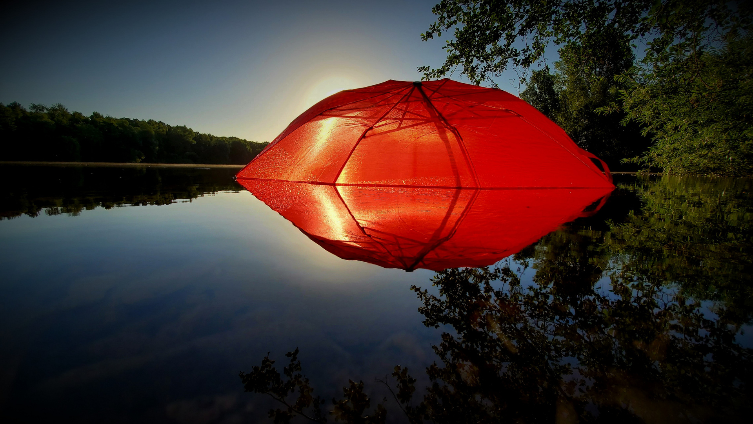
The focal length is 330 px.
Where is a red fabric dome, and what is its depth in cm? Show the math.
Pixel: (427, 143)
Edge pixels: (255, 158), (604, 163)
Apparent span = √((604 - 255)² + (163 - 158)²) = 349 px
Real span ≈ 94.0 cm
Distance = focal length · real span / apparent span = 330 · 94.0 / 349 = 88.9 cm
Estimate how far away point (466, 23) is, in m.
1.011
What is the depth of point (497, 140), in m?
0.837
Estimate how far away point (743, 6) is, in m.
0.795
